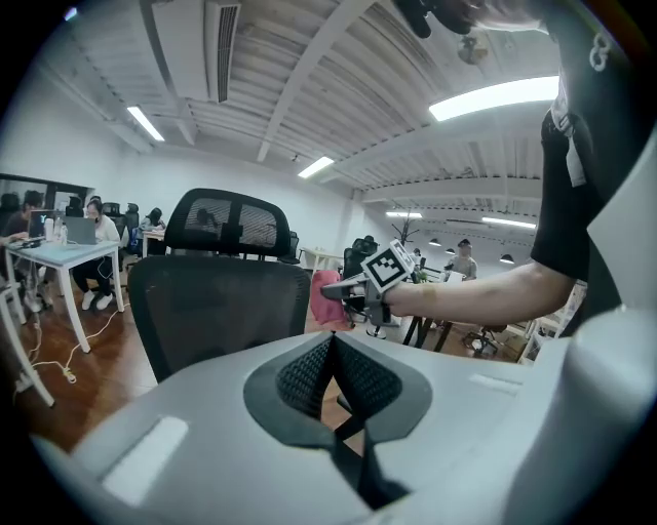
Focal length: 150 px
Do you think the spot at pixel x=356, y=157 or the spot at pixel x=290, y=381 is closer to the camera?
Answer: The spot at pixel x=290, y=381.
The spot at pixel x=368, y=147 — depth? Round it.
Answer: 8 ft.
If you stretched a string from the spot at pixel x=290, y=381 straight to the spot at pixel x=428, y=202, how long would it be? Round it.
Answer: 17 ft.
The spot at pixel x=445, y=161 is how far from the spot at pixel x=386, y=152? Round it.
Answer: 4 ft.
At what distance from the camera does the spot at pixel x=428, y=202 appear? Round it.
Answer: 13 ft.
